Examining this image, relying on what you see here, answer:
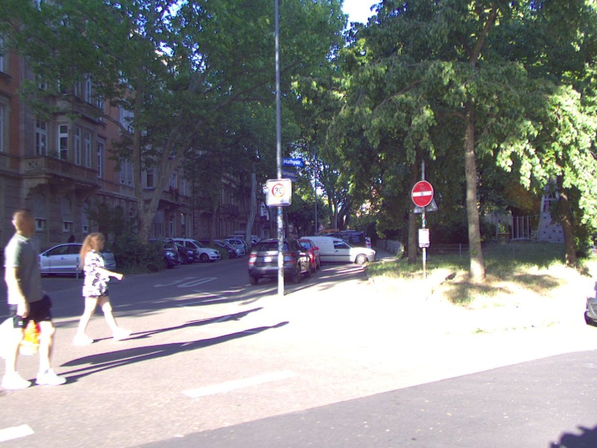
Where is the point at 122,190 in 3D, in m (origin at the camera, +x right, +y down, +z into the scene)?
(-12.85, -2.37, 34.07)

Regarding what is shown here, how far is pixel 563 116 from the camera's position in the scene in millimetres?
11776

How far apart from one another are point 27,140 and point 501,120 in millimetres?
21957

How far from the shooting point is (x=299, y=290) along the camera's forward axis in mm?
13319

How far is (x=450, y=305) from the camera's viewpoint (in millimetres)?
11143

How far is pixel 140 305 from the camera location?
1104cm

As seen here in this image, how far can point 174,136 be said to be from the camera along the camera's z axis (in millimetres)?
24450

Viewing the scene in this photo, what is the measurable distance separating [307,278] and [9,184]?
51.5 ft

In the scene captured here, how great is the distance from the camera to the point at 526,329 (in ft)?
29.6

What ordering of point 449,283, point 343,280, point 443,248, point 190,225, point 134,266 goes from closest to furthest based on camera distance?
1. point 449,283
2. point 343,280
3. point 134,266
4. point 443,248
5. point 190,225

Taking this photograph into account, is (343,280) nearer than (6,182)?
Yes

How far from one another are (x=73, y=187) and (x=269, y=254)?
1702 cm

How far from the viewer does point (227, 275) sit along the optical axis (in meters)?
19.7

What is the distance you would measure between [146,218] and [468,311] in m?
16.6

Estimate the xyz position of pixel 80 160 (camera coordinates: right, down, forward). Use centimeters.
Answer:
(-1241, -352, 2652)

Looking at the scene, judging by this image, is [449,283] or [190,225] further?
[190,225]

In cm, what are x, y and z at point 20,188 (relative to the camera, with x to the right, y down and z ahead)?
(-1388, -170, 2292)

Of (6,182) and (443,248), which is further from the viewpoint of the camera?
(443,248)

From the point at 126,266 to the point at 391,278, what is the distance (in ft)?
42.1

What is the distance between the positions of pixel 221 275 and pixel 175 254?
6955 millimetres

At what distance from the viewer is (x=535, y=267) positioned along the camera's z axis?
54.4 feet

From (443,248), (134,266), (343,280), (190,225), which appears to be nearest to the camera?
(343,280)

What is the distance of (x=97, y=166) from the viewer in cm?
3135
